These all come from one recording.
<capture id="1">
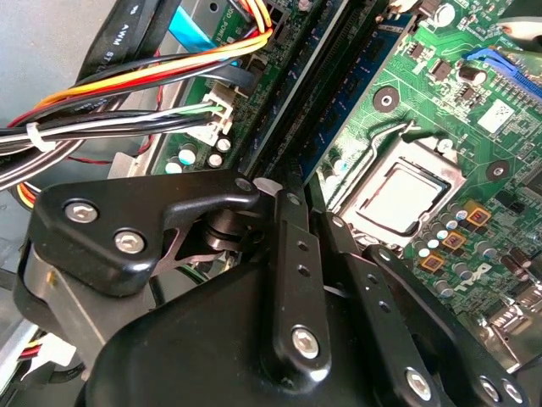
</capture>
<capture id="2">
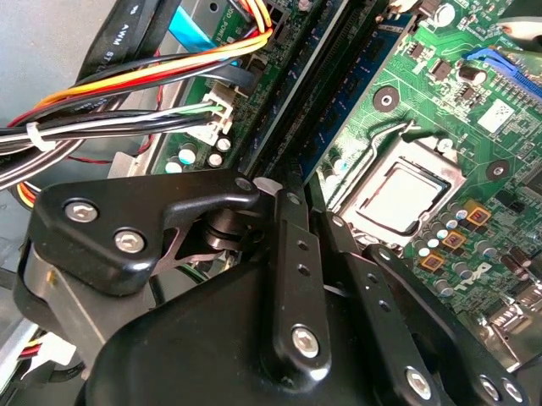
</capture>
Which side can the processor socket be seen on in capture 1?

Right.

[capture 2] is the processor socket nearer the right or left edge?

Right.

